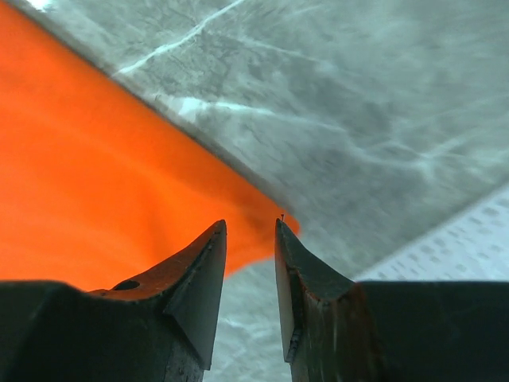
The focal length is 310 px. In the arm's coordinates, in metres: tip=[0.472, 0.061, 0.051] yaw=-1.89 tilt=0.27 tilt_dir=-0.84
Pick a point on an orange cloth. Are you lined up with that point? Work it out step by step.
Orange cloth: at (108, 190)
Where the gripper would land: (243, 186)
Error right in the image ~ -0.072 m
Error up in the image ~ 0.005 m
Image right, in the arm's axes = (cos(yaw), sin(yaw)) = (cos(-1.89), sin(-1.89)) = (-0.314, -0.949)
Image up, in the arm's axes = (-sin(yaw), cos(yaw)) = (0.949, -0.314)
Move = error right * image right + error up * image up = -0.072 * (-0.314, -0.949) + 0.005 * (0.949, -0.314) = (0.027, 0.067) m
Target = tip + move = (0.472, 0.061) + (0.027, 0.067) = (0.499, 0.128) m
Distance to move = sqrt(0.027**2 + 0.067**2) = 0.072 m
Lined up (within 0.02 m)? 0.072 >= 0.02, so no
